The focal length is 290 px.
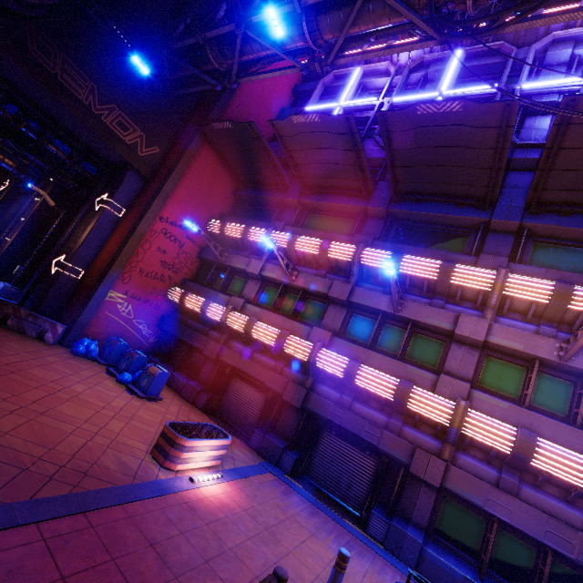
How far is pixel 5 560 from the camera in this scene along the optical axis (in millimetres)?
3625

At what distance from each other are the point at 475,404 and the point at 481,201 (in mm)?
7619

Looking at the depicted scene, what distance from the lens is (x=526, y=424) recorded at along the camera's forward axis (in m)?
8.41

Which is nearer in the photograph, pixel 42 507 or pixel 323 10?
pixel 42 507

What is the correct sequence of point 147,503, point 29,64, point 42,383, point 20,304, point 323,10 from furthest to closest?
point 20,304
point 29,64
point 323,10
point 42,383
point 147,503

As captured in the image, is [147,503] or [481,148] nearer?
[147,503]

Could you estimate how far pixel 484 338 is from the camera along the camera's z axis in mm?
9602

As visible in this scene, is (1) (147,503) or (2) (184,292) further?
(2) (184,292)

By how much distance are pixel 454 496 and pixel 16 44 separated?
862 inches

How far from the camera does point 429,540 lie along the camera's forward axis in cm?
859

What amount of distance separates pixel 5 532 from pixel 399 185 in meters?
14.7

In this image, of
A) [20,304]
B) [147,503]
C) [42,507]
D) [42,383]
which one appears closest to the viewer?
[42,507]

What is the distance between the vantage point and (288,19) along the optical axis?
10.3 m

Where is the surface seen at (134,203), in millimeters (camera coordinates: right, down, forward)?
(-8558, -4787, 15875)

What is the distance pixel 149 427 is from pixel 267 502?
167 inches

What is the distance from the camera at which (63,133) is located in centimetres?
1495

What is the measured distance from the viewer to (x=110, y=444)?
7.23m

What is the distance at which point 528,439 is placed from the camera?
7.80 m

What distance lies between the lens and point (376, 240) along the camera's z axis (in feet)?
42.5

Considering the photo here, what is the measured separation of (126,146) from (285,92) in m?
11.6

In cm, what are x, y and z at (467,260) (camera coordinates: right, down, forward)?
(662, -115, 1095)

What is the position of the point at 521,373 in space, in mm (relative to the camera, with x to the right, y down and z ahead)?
(7490, 2685, 9492)

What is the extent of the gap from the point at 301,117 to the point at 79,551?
13655 mm
